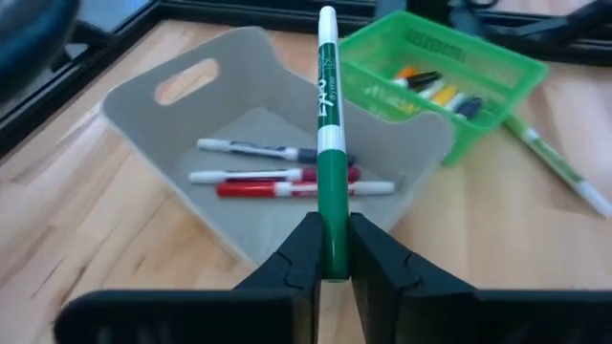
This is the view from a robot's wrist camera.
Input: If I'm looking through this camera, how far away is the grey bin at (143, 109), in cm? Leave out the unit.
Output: 22.8
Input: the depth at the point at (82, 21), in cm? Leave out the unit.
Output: 36.0
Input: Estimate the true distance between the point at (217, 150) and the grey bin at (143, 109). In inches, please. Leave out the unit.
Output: 2.6
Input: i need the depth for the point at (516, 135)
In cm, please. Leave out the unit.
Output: 28.3
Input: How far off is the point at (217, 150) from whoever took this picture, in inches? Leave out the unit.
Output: 10.7
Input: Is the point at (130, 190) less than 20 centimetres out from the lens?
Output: no
